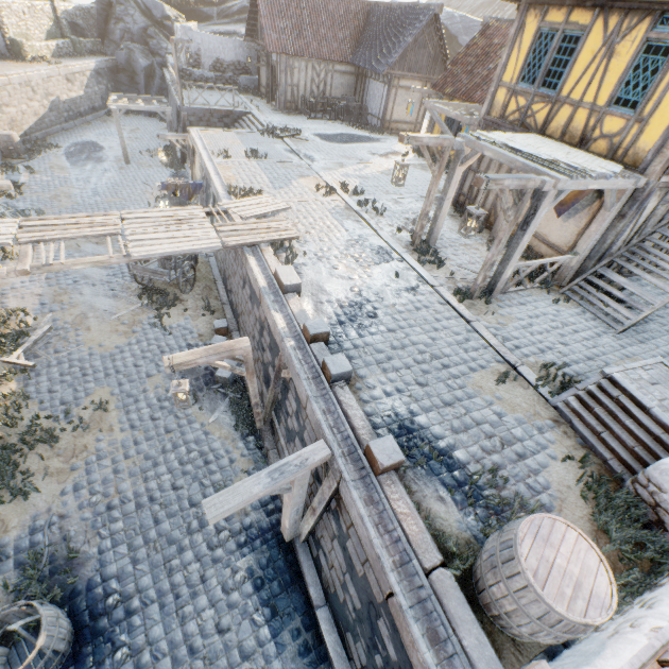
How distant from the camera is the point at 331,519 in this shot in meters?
5.74

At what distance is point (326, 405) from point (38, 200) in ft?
61.6

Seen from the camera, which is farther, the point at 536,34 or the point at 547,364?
the point at 536,34

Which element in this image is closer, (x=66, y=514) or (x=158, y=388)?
(x=66, y=514)

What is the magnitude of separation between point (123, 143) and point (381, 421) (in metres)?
23.1

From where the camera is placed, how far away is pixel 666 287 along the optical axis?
27.8 feet

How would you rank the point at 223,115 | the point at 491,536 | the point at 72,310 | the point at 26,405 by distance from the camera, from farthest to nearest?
the point at 223,115
the point at 72,310
the point at 26,405
the point at 491,536

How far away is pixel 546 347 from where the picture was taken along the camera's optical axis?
7636mm

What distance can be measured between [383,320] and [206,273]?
29.0 feet

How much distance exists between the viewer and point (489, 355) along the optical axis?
718 cm

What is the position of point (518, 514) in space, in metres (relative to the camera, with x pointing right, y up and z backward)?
(2.52, -2.46, -4.66)

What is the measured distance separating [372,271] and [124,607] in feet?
28.0

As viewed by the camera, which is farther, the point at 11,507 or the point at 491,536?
the point at 11,507

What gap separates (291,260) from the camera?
8.60m

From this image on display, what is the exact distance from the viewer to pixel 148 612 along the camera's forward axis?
5941 millimetres

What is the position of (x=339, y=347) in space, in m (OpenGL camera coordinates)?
(0.09, -0.26, -6.72)

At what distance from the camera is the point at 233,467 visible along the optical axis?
8.00 metres

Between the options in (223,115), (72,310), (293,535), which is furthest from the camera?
(223,115)

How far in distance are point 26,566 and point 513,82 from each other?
16.8m

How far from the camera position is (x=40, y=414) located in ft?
27.2

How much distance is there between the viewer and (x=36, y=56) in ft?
76.3

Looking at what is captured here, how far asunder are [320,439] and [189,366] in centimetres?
268

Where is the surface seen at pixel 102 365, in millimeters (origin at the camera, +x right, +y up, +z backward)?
(-6566, -884, -9580)
